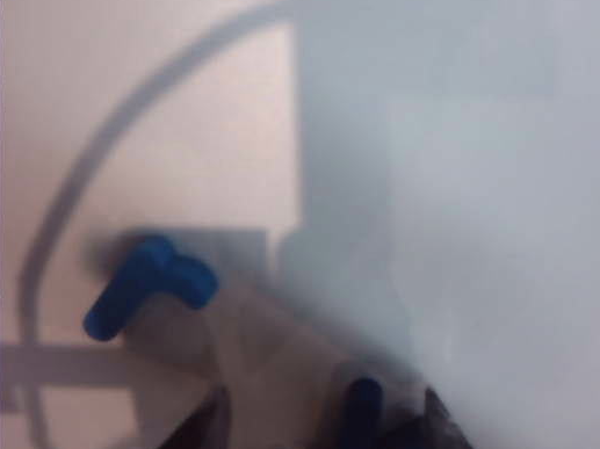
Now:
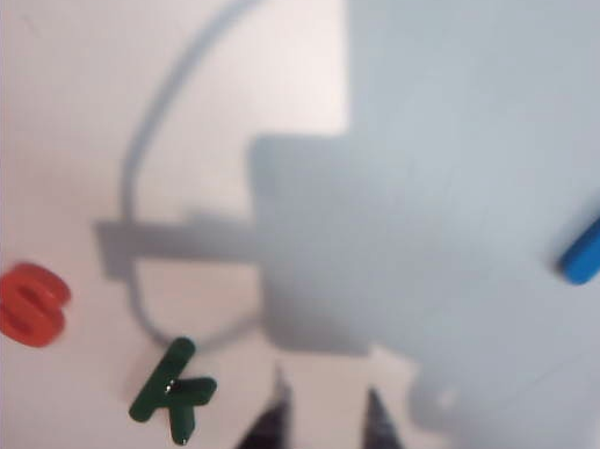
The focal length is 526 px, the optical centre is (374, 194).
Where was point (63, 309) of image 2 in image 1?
out of view
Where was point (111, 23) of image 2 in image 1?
out of view
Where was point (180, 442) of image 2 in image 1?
out of view
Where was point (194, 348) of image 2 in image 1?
out of view
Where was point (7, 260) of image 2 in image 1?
out of view
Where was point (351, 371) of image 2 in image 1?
out of view
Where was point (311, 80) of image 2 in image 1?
out of view
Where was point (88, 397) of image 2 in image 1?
out of view
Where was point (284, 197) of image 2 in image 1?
out of view
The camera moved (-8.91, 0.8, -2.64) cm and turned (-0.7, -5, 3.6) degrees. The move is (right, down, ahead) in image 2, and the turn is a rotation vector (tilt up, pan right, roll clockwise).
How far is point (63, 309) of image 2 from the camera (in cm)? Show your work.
In image 1: out of view, so can't triangulate
Estimated depth ~ 15.2 cm
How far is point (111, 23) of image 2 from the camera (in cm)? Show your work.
In image 1: out of view, so can't triangulate
Estimated depth ~ 11.9 cm
